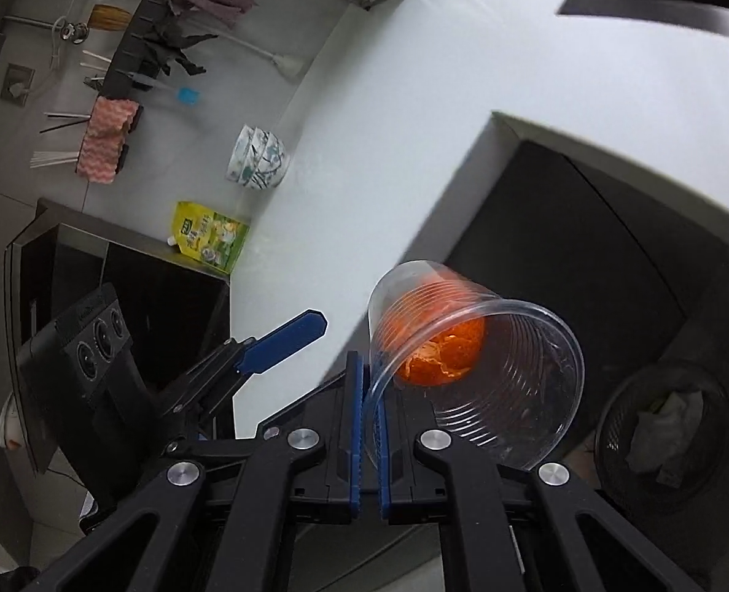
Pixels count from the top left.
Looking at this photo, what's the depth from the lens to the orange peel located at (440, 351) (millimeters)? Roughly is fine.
152 mm
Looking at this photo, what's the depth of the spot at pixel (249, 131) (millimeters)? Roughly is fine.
624 mm
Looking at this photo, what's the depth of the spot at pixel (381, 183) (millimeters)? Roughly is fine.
355 mm
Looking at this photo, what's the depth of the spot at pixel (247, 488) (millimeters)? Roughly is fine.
64 mm
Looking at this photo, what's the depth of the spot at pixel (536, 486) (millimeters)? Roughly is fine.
66 mm
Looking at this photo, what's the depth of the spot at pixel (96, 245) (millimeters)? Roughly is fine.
670 mm
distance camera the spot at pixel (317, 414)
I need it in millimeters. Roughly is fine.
96 mm
